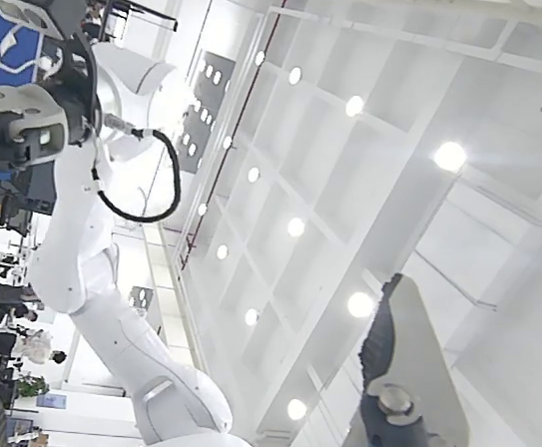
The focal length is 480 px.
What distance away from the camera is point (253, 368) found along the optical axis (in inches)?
281.93

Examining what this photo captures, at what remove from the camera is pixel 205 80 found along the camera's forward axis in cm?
879.8

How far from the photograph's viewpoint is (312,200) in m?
7.103

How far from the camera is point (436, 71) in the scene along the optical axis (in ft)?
19.490

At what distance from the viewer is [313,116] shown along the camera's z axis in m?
7.639

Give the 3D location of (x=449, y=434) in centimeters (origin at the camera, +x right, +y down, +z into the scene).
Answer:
(3.3, 3.8, 8.8)

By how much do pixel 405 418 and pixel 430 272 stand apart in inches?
216.86

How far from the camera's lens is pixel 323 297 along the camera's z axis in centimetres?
623.2

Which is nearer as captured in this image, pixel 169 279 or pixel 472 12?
pixel 472 12

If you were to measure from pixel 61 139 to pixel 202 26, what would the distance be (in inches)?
353.37

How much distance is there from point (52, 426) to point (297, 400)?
363.9cm

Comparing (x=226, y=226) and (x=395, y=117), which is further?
(x=226, y=226)

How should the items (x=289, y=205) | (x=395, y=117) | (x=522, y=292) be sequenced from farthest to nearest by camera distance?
1. (x=289, y=205)
2. (x=395, y=117)
3. (x=522, y=292)

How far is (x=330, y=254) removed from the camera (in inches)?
256.49

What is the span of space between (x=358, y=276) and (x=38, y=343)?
14.778 feet

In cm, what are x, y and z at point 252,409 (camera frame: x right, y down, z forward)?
(-25.6, 273.1, 682.5)

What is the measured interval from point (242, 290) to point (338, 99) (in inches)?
131.62

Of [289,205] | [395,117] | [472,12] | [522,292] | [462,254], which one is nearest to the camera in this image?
[522,292]

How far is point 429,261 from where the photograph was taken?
5378 mm

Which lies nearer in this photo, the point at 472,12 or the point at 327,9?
the point at 472,12

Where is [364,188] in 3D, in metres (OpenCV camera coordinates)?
(1.175, -0.435, 6.375)

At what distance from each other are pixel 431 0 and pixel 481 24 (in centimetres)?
90.0

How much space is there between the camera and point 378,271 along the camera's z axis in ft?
19.588
